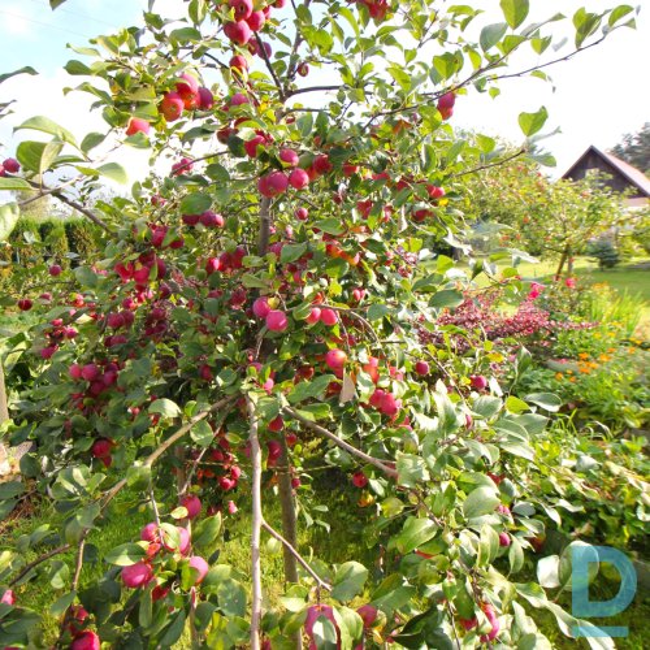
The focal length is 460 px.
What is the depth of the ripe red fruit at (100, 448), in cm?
102.3
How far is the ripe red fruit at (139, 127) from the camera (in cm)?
75.3
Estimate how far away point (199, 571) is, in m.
0.672
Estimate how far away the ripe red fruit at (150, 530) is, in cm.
66.6
